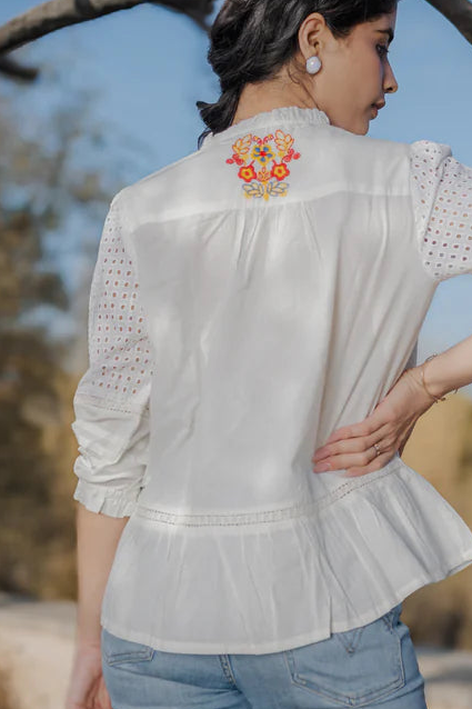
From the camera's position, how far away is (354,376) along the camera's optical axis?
1.25 m

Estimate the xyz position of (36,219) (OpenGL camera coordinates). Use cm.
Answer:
(-125, 85, -754)

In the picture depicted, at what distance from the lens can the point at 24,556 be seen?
6.70 meters

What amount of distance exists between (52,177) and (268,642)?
268 inches

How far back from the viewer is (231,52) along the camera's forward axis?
4.51 ft

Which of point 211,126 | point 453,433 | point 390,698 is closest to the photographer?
point 390,698

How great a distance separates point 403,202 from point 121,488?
0.51 metres

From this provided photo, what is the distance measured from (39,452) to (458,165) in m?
6.01

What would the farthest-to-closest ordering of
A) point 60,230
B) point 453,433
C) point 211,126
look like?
point 60,230 > point 453,433 > point 211,126

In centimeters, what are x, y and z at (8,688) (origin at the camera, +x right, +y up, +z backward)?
(-85, -124, -449)

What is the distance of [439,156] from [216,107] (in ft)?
1.09

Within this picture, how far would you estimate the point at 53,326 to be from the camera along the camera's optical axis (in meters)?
7.39

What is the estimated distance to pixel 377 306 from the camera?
122cm

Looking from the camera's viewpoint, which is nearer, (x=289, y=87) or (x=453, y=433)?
(x=289, y=87)

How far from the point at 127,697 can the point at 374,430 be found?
388 millimetres

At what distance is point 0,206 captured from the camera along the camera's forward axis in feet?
24.5

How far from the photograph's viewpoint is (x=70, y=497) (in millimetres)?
6887

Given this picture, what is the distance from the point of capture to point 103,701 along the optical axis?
1536 millimetres

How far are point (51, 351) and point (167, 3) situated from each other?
3.55 meters

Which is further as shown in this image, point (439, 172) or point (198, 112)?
point (198, 112)

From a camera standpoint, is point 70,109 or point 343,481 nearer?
point 343,481

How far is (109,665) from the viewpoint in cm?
130

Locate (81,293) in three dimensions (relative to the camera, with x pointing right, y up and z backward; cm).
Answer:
(-96, 38, -750)
